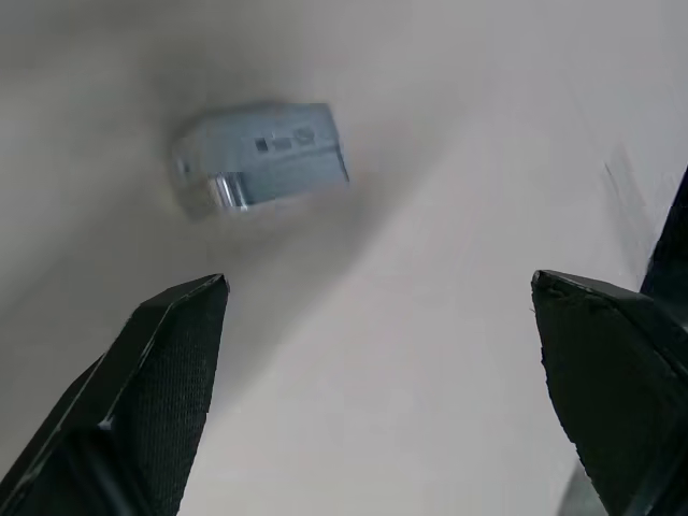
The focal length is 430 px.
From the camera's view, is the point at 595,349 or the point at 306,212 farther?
the point at 306,212

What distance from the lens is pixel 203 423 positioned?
0.082 metres

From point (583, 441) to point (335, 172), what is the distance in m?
0.093

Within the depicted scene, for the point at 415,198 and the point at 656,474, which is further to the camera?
the point at 415,198

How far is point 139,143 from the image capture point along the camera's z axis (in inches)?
4.83

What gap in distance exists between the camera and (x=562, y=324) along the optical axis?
0.085 meters

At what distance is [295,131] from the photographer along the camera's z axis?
0.400 ft

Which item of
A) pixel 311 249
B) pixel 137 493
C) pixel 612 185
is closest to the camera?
pixel 137 493

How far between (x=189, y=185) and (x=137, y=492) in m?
0.091

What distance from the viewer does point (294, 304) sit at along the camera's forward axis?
5.38 inches

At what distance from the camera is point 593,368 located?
0.074 meters

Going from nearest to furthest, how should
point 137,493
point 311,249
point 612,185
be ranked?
1. point 137,493
2. point 311,249
3. point 612,185

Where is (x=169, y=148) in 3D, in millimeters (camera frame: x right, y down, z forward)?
(-51, -32, 127)

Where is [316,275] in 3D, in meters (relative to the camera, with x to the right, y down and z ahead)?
(-0.008, 0.007, 0.145)

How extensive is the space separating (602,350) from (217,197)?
0.323 ft

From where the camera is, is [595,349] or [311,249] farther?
[311,249]

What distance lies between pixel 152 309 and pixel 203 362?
0.019 m

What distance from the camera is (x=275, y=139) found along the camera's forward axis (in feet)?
0.389

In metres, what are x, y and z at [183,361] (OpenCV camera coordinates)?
(-0.027, 0.018, 0.074)

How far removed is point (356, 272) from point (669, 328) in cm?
10.2

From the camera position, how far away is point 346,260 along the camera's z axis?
0.154m

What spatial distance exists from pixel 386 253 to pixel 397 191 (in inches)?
1.06

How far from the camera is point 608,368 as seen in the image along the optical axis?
70mm
